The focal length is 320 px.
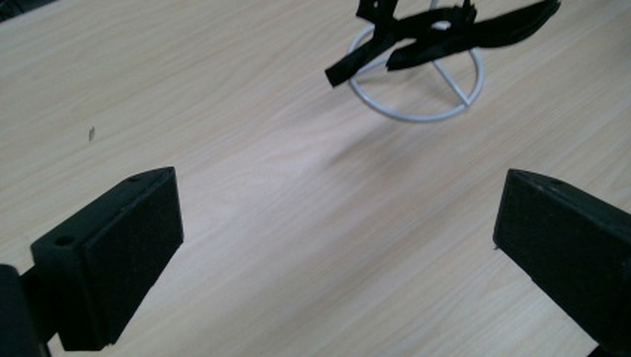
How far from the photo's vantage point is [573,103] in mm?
307

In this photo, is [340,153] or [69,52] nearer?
[340,153]

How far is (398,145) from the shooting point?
29.3 cm

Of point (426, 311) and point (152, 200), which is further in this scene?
point (426, 311)

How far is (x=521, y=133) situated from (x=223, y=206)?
0.275 metres

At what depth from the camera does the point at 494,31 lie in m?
0.183

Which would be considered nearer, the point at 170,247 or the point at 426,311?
the point at 170,247

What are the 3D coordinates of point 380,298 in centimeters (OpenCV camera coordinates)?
(4.8, 8.9, 23.9)

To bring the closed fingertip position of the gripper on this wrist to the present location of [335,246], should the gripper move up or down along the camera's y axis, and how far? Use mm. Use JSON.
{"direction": "down", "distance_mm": 52}

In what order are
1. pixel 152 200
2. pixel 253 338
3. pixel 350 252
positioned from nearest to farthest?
1. pixel 152 200
2. pixel 253 338
3. pixel 350 252

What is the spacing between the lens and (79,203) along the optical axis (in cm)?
27.9

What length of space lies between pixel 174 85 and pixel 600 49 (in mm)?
443

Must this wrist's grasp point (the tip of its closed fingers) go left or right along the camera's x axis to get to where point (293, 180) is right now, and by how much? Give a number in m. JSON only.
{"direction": "left", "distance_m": 0.029}

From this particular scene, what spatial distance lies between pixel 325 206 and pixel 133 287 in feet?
0.676

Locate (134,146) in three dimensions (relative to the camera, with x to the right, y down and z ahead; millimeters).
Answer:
(-169, -30, 301)

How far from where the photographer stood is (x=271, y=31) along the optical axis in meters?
0.357

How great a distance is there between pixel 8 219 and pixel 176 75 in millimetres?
195

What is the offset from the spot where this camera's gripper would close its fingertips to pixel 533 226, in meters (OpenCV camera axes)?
(0.045, 0.010, -0.031)

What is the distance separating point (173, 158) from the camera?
0.966 ft

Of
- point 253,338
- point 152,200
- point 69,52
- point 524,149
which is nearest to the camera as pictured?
point 152,200

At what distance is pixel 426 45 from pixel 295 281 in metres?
0.189

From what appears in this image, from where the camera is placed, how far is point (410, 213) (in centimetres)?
26.6

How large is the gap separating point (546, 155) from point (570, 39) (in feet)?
0.514

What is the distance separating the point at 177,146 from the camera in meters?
0.299

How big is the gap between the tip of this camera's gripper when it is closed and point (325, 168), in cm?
17.4

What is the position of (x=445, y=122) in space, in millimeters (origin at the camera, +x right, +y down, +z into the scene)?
(121, -52, 301)

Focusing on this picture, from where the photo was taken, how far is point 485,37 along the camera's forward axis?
7.33 inches
